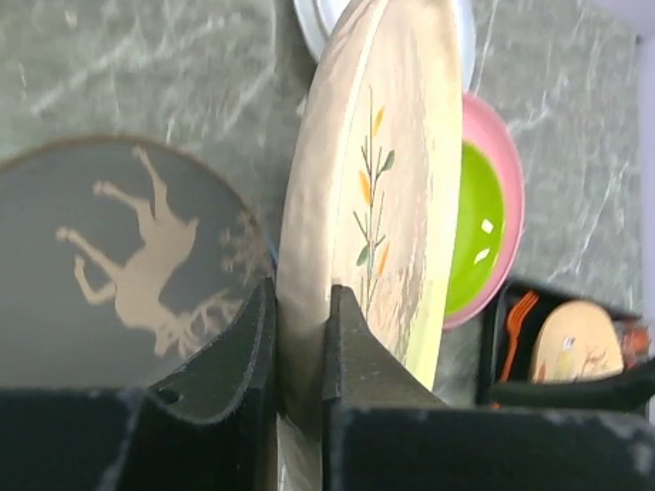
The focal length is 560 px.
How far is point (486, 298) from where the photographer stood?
1.617 feet

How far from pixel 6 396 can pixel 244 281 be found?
1.150 feet

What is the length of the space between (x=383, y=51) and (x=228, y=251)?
0.698 feet

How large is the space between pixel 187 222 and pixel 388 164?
0.608ft

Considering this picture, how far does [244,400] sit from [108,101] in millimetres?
330

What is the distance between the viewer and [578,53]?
0.725m

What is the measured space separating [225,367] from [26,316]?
0.253m

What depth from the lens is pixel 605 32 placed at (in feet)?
2.549

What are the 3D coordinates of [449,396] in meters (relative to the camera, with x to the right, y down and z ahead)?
(0.116, 0.143, 0.532)

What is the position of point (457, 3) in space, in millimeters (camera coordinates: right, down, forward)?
(121, -224, 506)

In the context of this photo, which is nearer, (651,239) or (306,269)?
(306,269)

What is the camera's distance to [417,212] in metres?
0.238

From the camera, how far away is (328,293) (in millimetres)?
119

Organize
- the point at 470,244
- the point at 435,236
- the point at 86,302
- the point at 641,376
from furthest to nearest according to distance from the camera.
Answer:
1. the point at 470,244
2. the point at 641,376
3. the point at 86,302
4. the point at 435,236

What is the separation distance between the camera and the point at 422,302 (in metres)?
0.255

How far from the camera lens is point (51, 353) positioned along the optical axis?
0.306 m

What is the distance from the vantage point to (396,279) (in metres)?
0.231

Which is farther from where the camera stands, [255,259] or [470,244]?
[470,244]

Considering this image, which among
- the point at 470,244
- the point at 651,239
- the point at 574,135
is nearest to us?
the point at 470,244

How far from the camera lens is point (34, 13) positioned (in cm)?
33.4

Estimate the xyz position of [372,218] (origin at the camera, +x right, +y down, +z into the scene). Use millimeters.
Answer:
(17, -10, 207)

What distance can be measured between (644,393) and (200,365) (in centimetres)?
35.7

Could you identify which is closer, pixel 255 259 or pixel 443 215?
pixel 443 215
